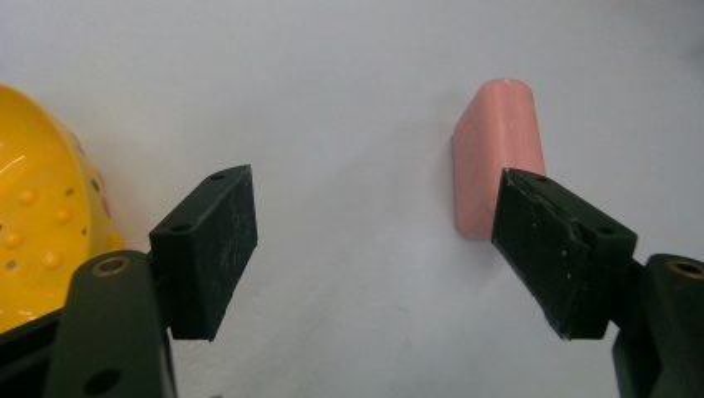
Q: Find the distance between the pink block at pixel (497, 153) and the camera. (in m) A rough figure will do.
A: 0.17m.
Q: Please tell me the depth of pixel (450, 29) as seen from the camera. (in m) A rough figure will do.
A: 0.28m.
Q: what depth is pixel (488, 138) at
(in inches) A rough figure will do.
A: 7in.
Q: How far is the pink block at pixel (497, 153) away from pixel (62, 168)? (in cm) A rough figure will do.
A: 21cm.
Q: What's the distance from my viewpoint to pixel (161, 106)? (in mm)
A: 225mm.
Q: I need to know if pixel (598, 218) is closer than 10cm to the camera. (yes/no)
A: Yes.
